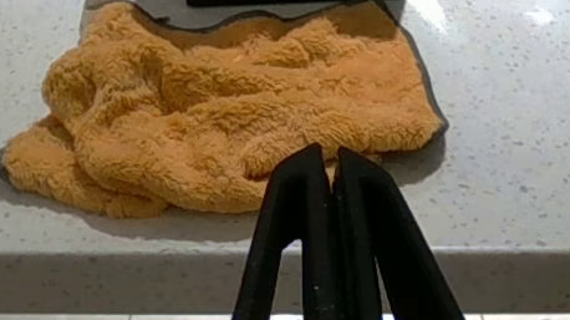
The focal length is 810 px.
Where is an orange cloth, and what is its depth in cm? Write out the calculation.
Position in the image: (184, 106)
Endpoints: (50, 108), (436, 108)
Size in the image = 436 - 50 = 386 px
Physical size: about 18.4 cm
Depth = focal length * physical size / size in the image = 810 * 18.4 / 386 = 38.6 cm
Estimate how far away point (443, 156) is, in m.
0.378
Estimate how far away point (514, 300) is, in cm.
34.0
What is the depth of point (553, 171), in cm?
36.8
